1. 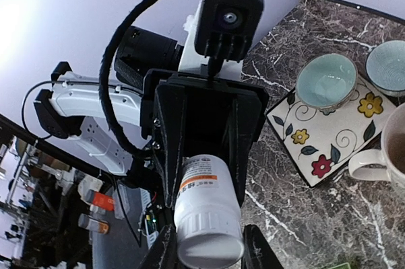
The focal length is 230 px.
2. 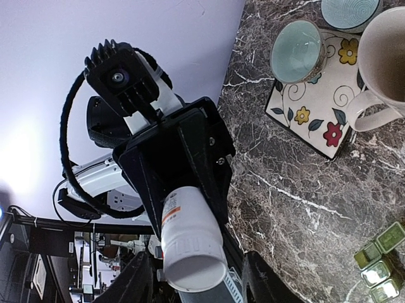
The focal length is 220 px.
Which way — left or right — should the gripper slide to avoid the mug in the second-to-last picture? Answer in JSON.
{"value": "left"}
